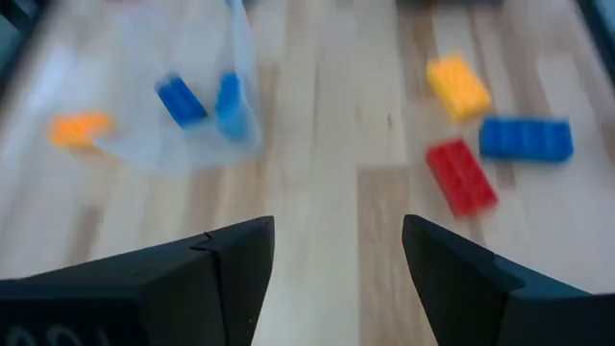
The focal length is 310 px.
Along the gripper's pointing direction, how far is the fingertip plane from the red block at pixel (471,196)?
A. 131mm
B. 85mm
A.
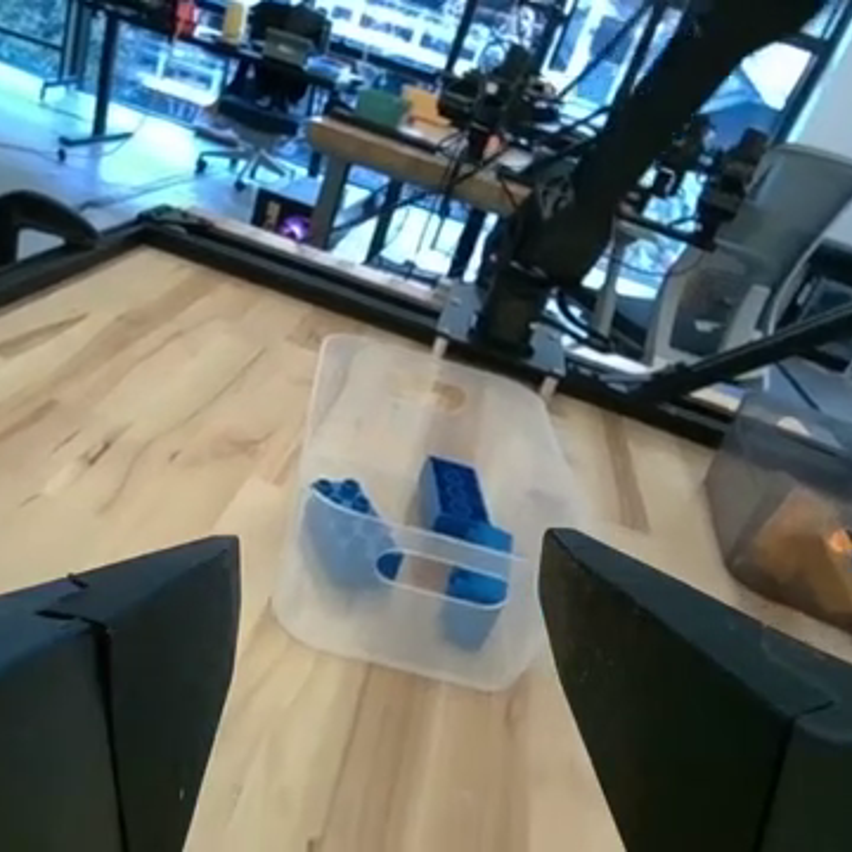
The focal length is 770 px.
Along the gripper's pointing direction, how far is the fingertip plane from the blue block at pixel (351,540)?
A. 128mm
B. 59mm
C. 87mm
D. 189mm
D.
